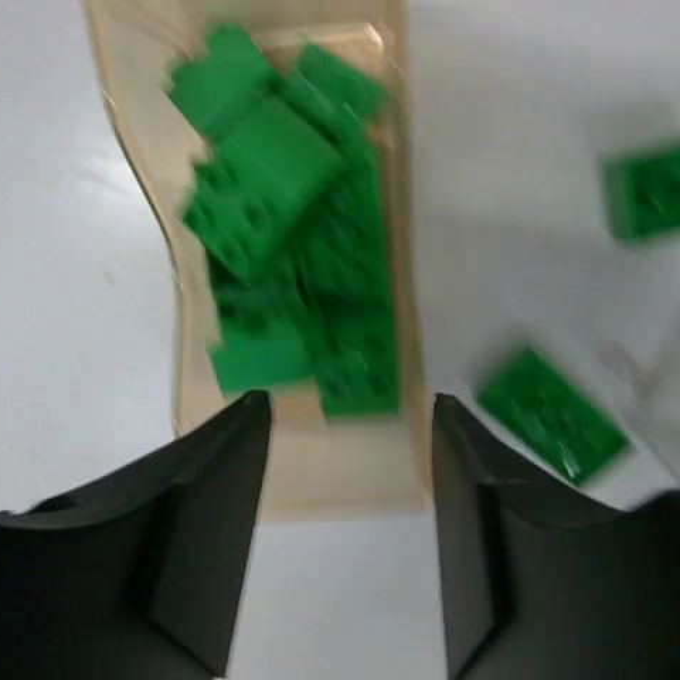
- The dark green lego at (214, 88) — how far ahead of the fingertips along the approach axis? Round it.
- 3 inches.
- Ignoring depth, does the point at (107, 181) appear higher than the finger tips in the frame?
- Yes.
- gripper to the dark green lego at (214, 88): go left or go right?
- Left.
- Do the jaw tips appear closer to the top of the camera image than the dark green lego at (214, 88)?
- No.
